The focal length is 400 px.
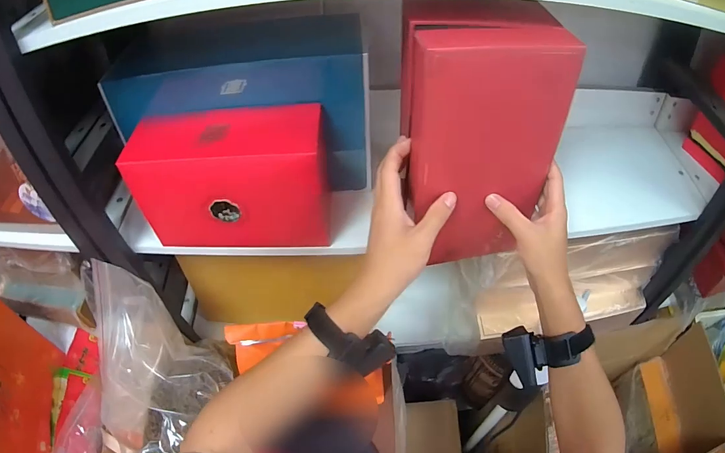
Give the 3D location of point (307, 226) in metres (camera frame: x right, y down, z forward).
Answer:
(-0.067, 0.001, 0.487)

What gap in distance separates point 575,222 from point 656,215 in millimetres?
154

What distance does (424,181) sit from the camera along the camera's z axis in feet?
1.256

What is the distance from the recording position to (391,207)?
0.370 meters

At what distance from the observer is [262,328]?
471 mm

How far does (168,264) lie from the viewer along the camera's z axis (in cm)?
72.0

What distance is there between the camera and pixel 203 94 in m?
0.485

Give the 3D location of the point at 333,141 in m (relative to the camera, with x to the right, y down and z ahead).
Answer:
(-0.037, -0.109, 0.508)

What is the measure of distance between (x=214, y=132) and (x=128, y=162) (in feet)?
0.361

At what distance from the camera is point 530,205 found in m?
0.434

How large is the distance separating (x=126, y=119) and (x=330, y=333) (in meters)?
0.393

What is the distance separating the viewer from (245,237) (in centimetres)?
49.9

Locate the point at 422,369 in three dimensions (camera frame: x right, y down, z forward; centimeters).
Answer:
(24.4, 58.4, 155.5)

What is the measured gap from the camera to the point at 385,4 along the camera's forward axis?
468 mm

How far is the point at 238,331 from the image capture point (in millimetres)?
466
